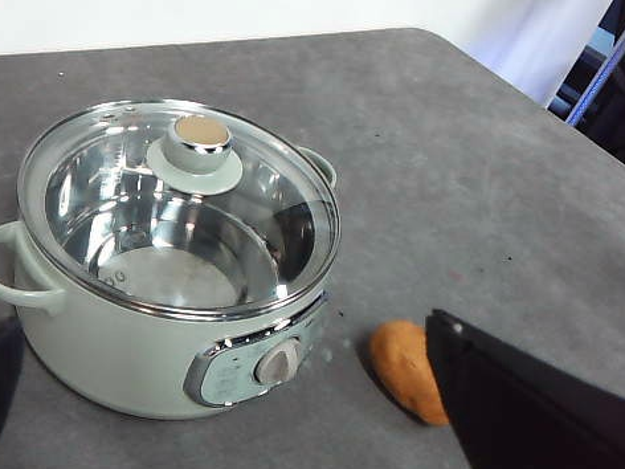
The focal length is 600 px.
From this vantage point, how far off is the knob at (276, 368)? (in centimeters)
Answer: About 40.9 centimeters.
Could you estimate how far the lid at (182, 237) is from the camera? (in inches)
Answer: It's about 22.3 inches away.
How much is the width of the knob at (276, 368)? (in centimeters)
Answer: 3.4 centimeters wide.
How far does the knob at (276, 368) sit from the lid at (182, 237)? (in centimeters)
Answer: Estimated: 19.4 centimeters.
